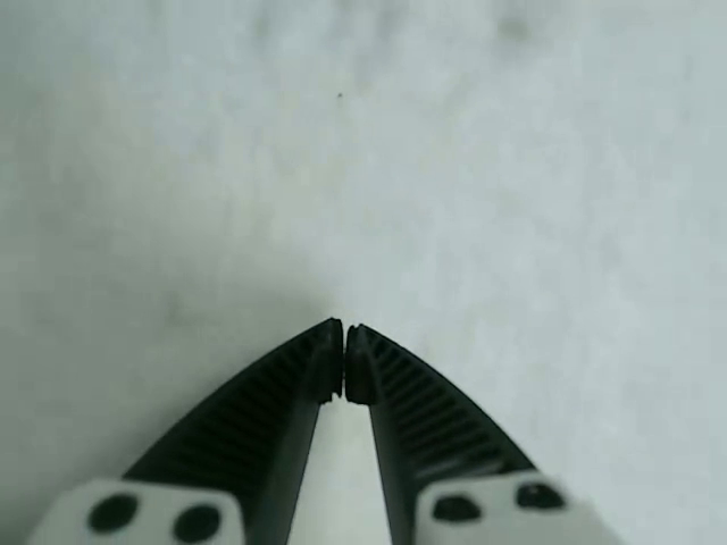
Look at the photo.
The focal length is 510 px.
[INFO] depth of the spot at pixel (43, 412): 13 cm
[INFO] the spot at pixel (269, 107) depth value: 15 cm
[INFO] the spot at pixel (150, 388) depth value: 14 cm
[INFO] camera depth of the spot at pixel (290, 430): 10 cm
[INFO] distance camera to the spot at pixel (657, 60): 16 cm
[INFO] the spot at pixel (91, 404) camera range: 13 cm
